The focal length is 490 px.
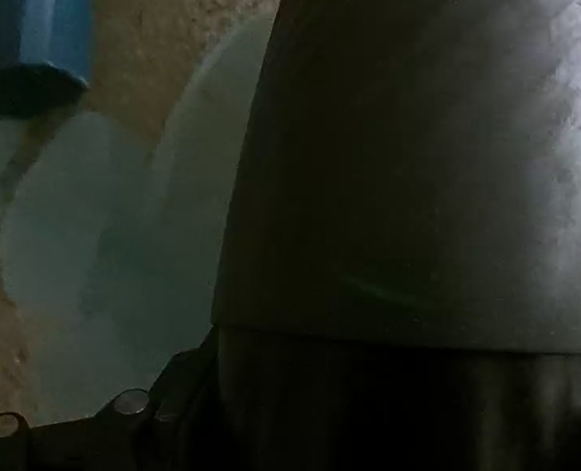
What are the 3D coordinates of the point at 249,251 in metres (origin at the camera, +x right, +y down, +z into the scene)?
(-0.006, 0.003, 0.076)

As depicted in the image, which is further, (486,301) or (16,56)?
(16,56)

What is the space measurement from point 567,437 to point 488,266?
3.4cm

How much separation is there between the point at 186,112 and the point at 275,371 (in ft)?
0.462

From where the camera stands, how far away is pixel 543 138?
0.067 metres

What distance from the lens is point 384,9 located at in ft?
0.238

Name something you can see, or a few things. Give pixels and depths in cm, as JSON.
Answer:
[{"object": "dark grey ribbed cup", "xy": [428, 141], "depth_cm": 6.6}]

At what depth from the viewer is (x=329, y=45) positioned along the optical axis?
75 mm

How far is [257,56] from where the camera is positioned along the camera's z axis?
0.187 metres

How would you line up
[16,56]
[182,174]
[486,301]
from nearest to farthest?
[486,301]
[16,56]
[182,174]

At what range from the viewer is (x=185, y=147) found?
0.615 ft

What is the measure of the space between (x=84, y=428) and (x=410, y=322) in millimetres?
66

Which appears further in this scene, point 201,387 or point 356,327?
point 201,387

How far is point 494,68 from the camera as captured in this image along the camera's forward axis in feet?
0.221

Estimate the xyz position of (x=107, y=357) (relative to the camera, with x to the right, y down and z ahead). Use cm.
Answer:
(-7.6, 5.0, 18.6)

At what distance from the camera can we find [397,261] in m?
0.064

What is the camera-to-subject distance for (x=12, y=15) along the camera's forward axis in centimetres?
14.6

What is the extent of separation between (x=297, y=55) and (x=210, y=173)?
11.2 cm
